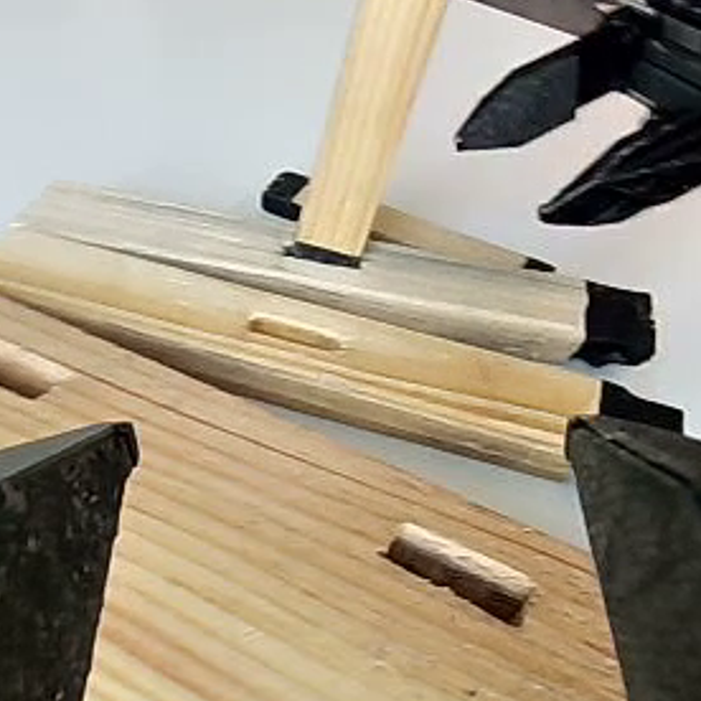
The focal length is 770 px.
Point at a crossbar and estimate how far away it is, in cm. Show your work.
Position in the image: (382, 80)
Edge pixels: (340, 67), (419, 88)
Apparent span = √((419 − 340)² + (88 − 67)²) = 82 px
Physical span ≈ 2.7 cm
Depth = focal length × physical span / apparent span = 770 × 2.7 / 82 = 25.4 cm
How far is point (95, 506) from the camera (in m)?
0.09
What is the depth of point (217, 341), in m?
0.24
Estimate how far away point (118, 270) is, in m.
0.26
